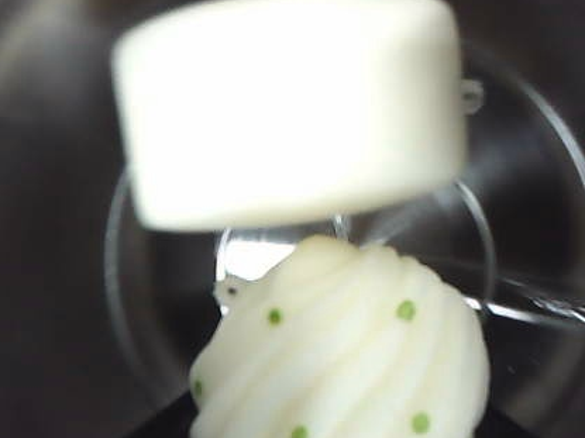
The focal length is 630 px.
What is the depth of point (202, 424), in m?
0.097
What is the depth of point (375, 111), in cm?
9.7
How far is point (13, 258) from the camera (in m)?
0.119
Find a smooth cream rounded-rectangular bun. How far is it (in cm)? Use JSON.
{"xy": [306, 103], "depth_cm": 9.5}
